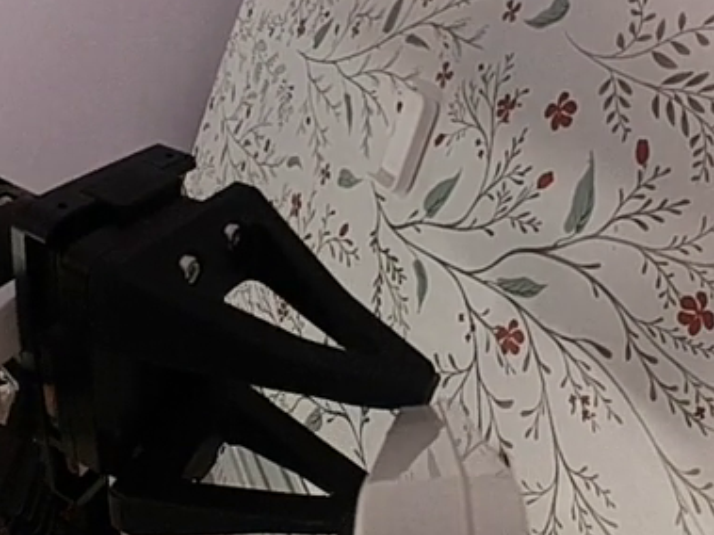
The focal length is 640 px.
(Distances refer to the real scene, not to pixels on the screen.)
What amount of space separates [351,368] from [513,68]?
188mm

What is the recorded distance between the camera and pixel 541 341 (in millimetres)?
245

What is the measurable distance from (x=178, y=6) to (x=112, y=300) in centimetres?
69.1

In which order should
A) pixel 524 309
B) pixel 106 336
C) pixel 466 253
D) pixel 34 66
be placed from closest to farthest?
pixel 106 336 < pixel 524 309 < pixel 466 253 < pixel 34 66

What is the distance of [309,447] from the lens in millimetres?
195

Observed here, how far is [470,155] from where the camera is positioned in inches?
11.76

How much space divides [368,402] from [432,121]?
214 millimetres

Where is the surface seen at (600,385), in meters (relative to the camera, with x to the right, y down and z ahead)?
(0.086, 0.044, 0.218)

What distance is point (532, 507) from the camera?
9.34 inches

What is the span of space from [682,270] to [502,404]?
0.10 metres

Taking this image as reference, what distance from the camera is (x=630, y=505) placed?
0.650 ft

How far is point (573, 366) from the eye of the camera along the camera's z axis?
0.752 ft

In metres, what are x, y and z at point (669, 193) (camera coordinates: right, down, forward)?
(0.106, -0.024, 0.200)

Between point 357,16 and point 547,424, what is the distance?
31.3 cm

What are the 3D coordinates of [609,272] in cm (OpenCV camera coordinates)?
(9.0, 0.3, 22.0)

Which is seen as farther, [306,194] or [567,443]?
[306,194]

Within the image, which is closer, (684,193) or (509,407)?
(684,193)

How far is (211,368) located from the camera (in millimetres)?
144

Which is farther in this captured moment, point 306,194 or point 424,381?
point 306,194

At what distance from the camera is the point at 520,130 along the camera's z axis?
27.1 cm

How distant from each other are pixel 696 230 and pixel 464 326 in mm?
122

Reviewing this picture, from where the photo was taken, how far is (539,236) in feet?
0.83

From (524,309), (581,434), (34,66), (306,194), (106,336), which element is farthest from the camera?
(34,66)
